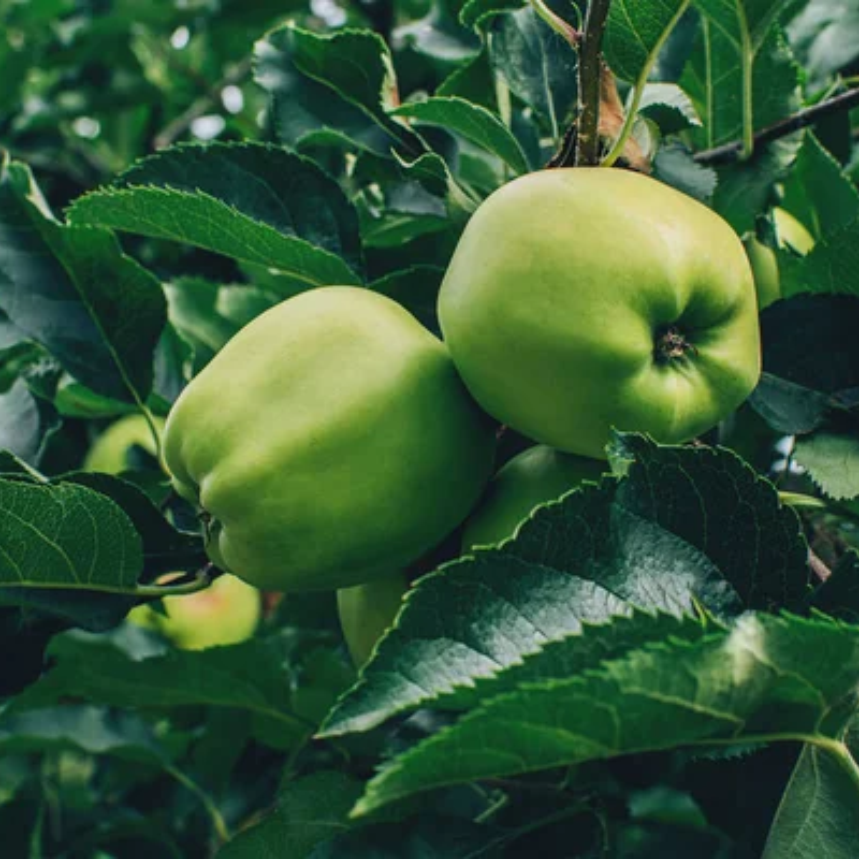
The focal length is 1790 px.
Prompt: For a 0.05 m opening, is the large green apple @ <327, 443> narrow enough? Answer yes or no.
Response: No

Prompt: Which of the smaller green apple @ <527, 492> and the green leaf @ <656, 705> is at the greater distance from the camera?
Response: The smaller green apple

